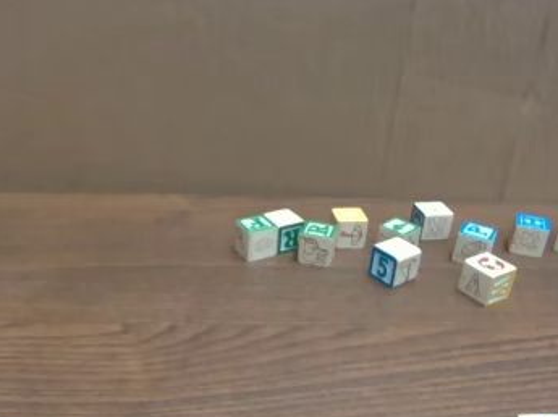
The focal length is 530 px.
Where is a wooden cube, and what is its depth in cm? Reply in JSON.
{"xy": [489, 272], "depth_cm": 42.9}
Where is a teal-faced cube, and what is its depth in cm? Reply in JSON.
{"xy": [316, 238], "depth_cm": 47.5}
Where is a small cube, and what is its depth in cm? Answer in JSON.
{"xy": [395, 257], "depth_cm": 44.6}
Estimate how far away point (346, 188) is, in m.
0.633
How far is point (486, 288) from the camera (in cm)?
43.3
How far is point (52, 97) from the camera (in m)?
0.588
